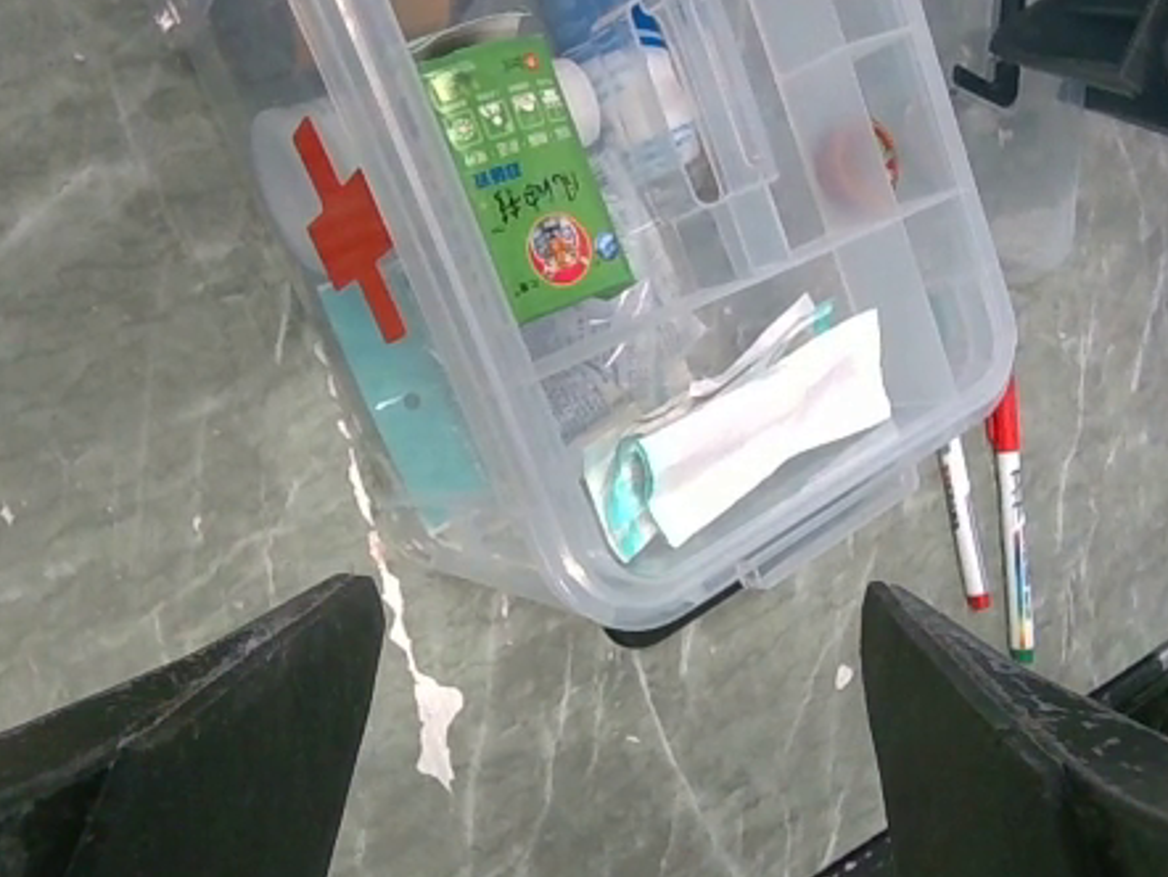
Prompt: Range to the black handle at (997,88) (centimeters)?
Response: 48.1 centimeters or so.

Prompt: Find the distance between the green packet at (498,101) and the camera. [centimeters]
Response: Roughly 21.1 centimeters from the viewpoint.

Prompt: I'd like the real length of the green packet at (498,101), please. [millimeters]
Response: I'd put the green packet at (498,101) at 55 millimeters.

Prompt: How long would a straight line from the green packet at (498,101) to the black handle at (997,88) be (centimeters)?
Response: 34.7 centimeters or so.

